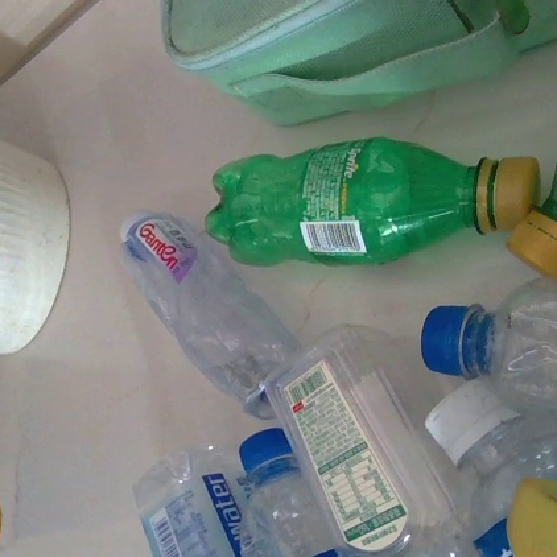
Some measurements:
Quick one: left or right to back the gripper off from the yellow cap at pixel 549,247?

left

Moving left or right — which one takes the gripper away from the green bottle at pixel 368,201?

left

